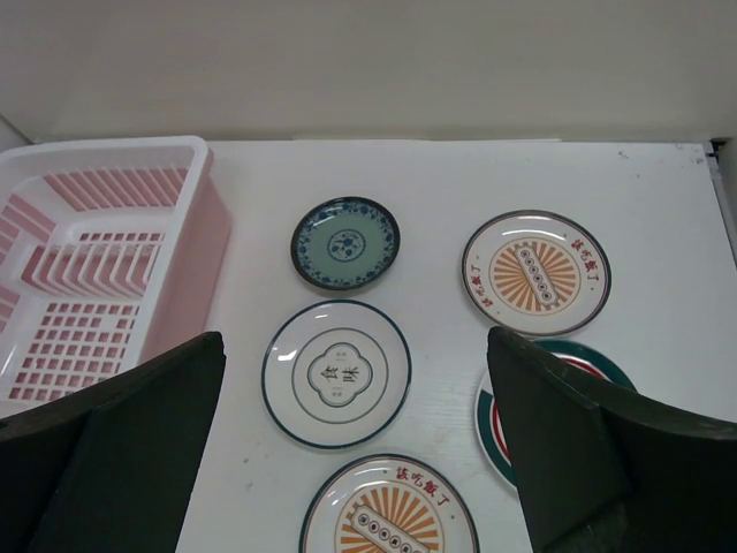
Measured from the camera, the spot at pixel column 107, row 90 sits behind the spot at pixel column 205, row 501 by 20.7 centimetres.
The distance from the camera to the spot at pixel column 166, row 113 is 73.7 centimetres.
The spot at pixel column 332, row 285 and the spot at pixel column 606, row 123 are 45.4 centimetres apart.
